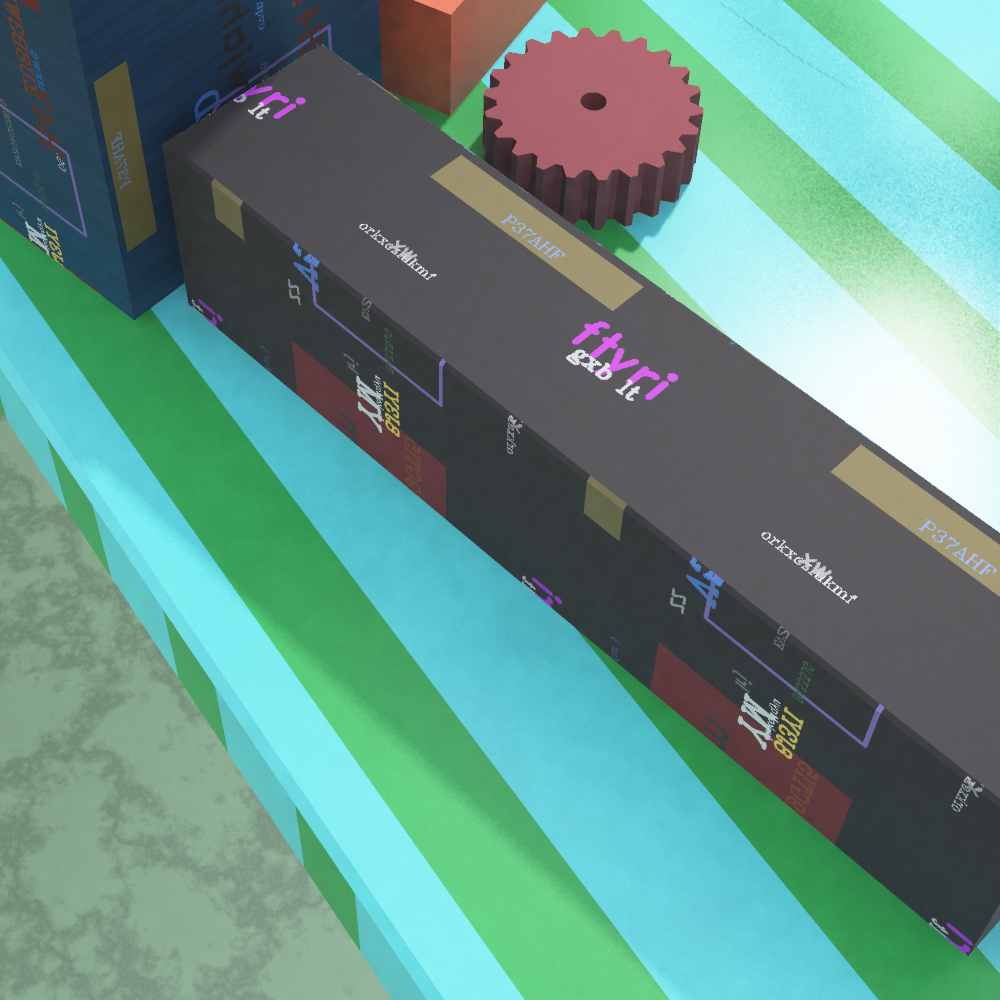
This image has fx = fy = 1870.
> What's the z-distance of the gear at column 593, row 126 from the camera?
40.1cm
> Report the depth value at the spot at pixel column 871, row 679.
28.7cm
> What's the depth to the spot at pixel column 981, row 628?
29.3cm
> Which has the larger distance to the camera, the spot at pixel column 326, row 389 or the spot at pixel column 427, row 106?
the spot at pixel column 427, row 106
> the depth at the spot at pixel column 279, row 105?
35.7cm
> What is the depth value of the spot at pixel column 646, row 855?
32.0cm
> Tell me the distance between the camera and the spot at pixel column 539, row 32.
44.1cm
